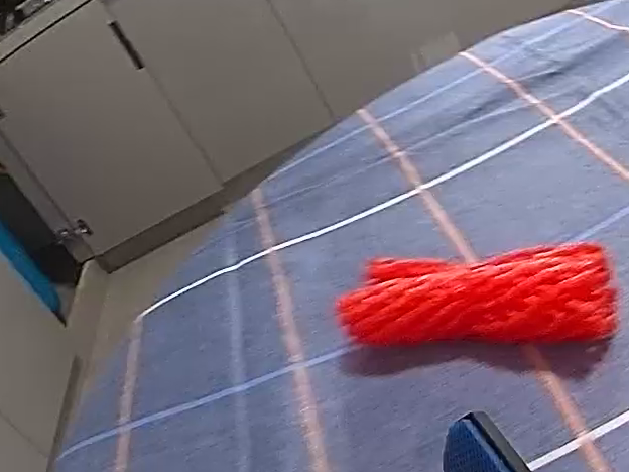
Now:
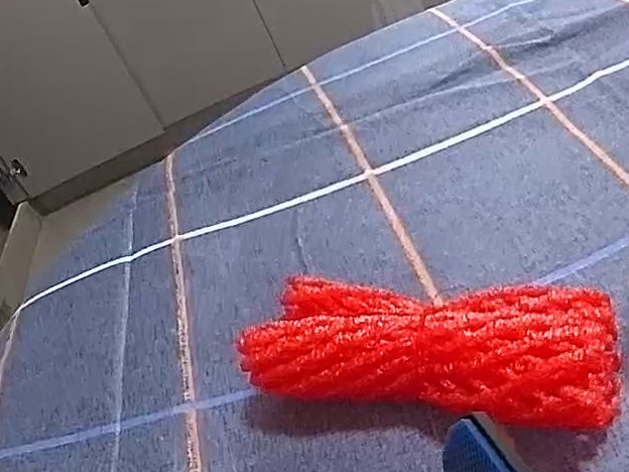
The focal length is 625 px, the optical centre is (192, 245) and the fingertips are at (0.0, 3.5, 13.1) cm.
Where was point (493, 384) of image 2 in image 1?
[520, 309]
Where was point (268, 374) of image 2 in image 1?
[360, 324]
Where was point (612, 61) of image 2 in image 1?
[608, 81]
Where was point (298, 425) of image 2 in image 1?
[381, 368]
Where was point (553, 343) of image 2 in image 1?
[562, 275]
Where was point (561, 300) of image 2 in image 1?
[568, 250]
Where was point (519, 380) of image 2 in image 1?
[538, 303]
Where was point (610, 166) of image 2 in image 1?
[607, 162]
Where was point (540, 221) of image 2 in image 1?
[554, 208]
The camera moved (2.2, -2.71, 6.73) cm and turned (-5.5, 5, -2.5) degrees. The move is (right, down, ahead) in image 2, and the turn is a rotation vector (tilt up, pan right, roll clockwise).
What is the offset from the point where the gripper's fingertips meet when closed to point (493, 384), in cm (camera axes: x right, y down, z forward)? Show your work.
Match in image 1: (520, 309)
Lens distortion: large, but it has little effect on this depth
Without the rotation = (520, 309) rotated by (5.5, -5, 2.5) degrees = (450, 260)
Parallax in y = 260 − 384 = -124 px
Pixels from centre = 260 − 245 = 15 px
Depth = (focal length × move down − pixels from centre × move ahead) ÷ parallax = (625 × (-2.71) − 15 × 6.73) ÷ (-124) = (-1693.75 − 100.95) ÷ (-124) = -1794.7 ÷ (-124) = 14.5 cm
Right of the camera ≈ 7.8 cm
Down from the camera ≈ 3.6 cm
Offset = (right, down, depth) − fingertips = (7.8, 3.6, 14.5) − (0.0, 3.5, 13.1) = (7.8, 0.1, 1.4) cm
Would the fingertips close on that exact spot? no
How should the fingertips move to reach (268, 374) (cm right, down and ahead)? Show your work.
Match in image 1: (360, 324)
Lens distortion: small
Without the rotation = (360, 324) rotated by (5.5, -5, 2.5) degrees = (299, 269)
Parallax in y = 269 − 374 = -105 px
Pixels from centre = 269 − 245 = 24 px
Depth = (focal length × move down − pixels from centre × move ahead) ÷ parallax = (625 × (-2.71) − 24 × 6.73) ÷ (-105) = (-1693.75 − 161.52) ÷ (-105) = -1855.27 ÷ (-105) = 17.7 cm
Right of the camera = (x − centre x) × depth ÷ focal length = (268 − 192) × 17.7 ÷ 625 = 2.2 cm
Down from the camera = (y − centre y) × depth ÷ focal length = (374 − 245) × 17.7 ÷ 625 = 3.7 cm
Offset = (right, down, depth) − fingertips = (2.2, 3.7, 17.7) − (0.0, 3.5, 13.1) = (2.2, 0.2, 4.6) cm
Would the fingertips close on that exact spot? no
